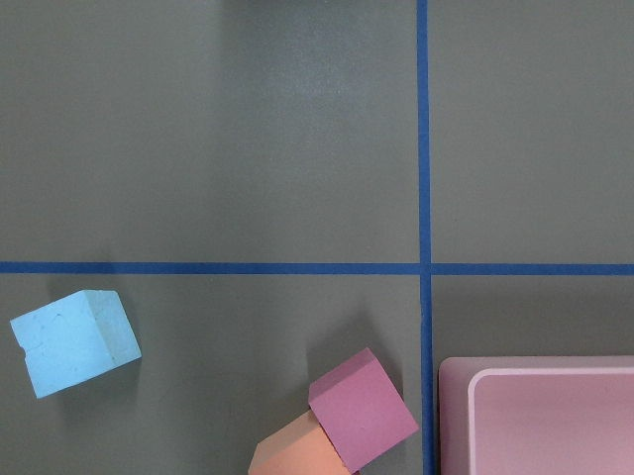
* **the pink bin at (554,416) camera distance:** 15.3 in
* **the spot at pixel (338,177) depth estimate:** 16.0 in
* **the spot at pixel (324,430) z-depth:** 12.8 in
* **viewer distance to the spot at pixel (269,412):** 15.2 in
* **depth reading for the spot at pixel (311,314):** 15.6 in
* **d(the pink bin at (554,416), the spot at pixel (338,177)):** 10.8 in
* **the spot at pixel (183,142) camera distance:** 16.1 in
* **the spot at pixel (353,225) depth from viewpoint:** 15.9 in
